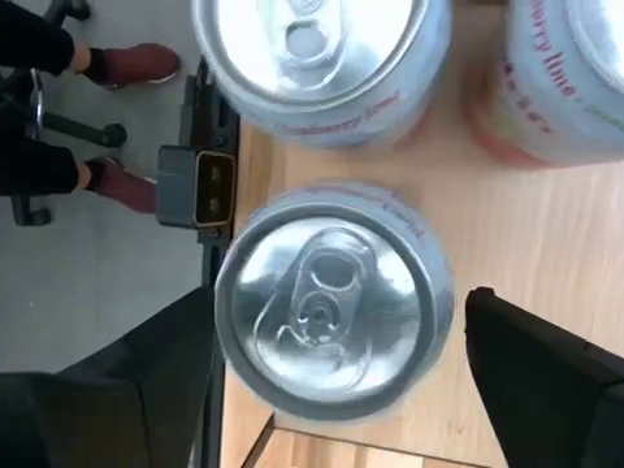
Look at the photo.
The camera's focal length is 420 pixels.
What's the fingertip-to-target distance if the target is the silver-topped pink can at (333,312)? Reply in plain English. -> The gap between the jaw tips and the silver-topped pink can at (333,312) is about 1.4 centimeters.
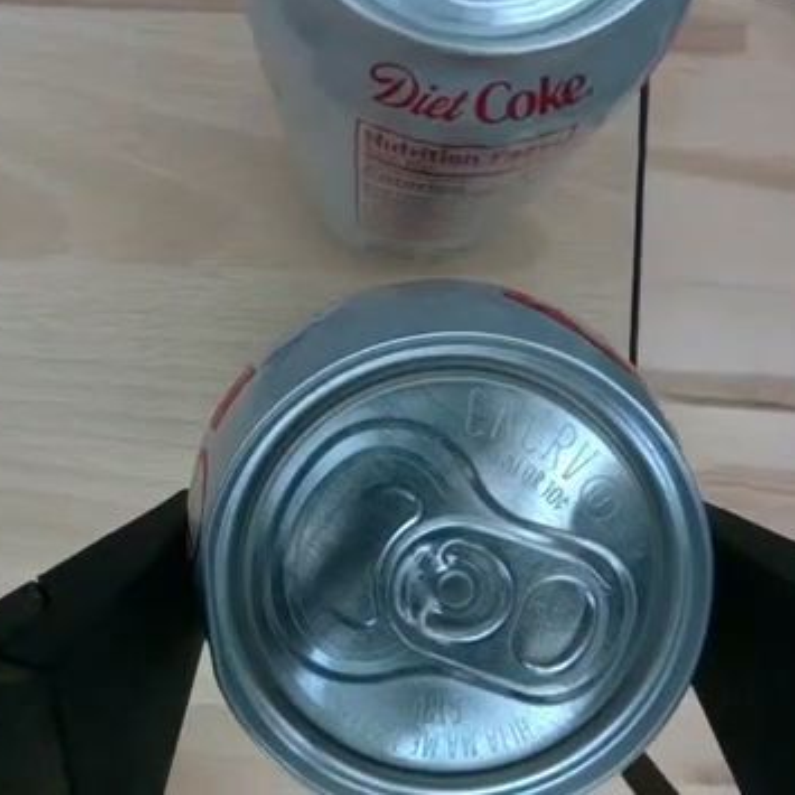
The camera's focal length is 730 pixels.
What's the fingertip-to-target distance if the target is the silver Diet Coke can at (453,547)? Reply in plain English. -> The gap between the jaw tips and the silver Diet Coke can at (453,547) is about 3.0 centimeters.
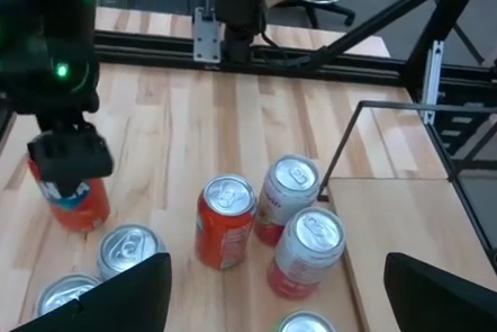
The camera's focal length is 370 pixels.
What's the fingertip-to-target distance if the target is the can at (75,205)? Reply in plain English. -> The gap between the jaw tips and the can at (75,205) is about 37.9 centimeters.
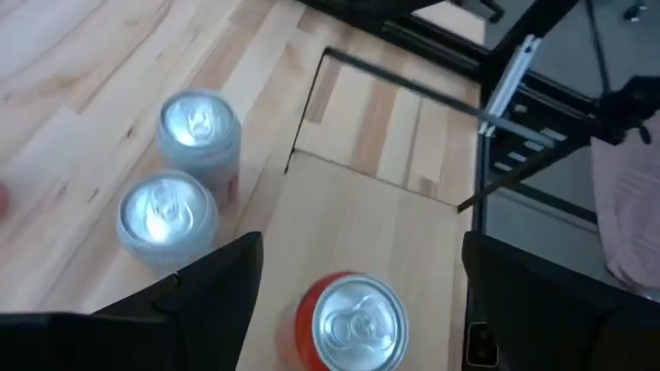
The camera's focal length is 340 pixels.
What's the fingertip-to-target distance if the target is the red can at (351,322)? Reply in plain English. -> The gap between the jaw tips and the red can at (351,322) is about 10.4 centimeters.
